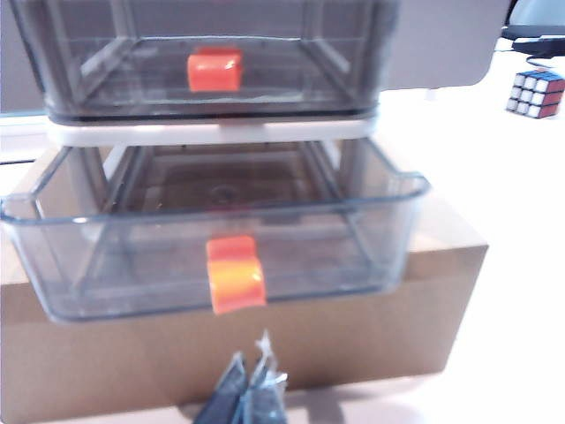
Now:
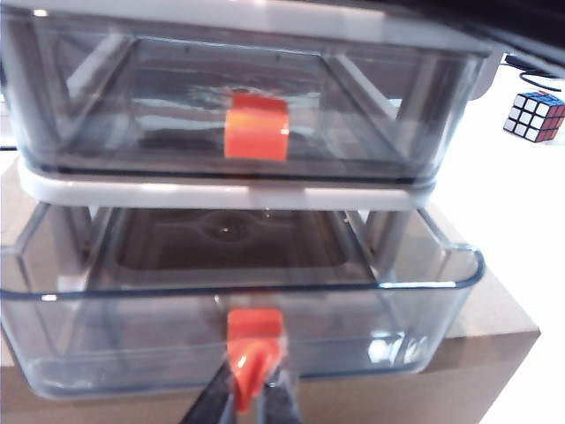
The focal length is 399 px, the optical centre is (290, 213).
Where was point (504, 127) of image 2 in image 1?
[506, 107]
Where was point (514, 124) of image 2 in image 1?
[515, 103]
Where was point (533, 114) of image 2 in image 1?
[533, 91]
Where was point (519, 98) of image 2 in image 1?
[518, 77]
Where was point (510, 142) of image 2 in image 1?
[508, 119]
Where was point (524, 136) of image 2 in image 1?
[526, 114]
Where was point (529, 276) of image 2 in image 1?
[524, 233]
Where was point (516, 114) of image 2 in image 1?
[517, 93]
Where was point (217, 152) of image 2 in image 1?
[194, 97]
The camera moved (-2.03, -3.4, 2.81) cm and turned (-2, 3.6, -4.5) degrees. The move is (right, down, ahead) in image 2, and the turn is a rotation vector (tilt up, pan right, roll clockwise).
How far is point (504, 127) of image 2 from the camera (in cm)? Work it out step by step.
Match in image 1: (506, 107)
Lens distortion: small
With the camera's turn undone = (506, 107) rotated by (2, -3.6, 4.5) degrees = (484, 112)
Parallax in x = 484 − 504 = -20 px
Pixels from centre = 484 − 290 = 194 px
Depth = (focal length × move right − pixels from centre × move ahead) / parallax = (399 × (-2.03) − 194 × 2.81) / (-20) = (-809.97 − 545.14) / (-20) = -1355.11 / (-20) = 67.8 cm
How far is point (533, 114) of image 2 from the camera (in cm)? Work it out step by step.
Match in image 1: (533, 91)
Lens distortion: small
With the camera's turn undone = (533, 91) rotated by (2, -3.6, 4.5) degrees = (511, 98)
Parallax in x = 511 − 533 = -22 px
Pixels from centre = 511 − 290 = 221 px
Depth = (focal length × move right − pixels from centre × move ahead) / parallax = (399 × (-2.03) − 221 × 2.81) / (-22) = (-809.97 − 621.01) / (-22) = -1430.98 / (-22) = 65.0 cm
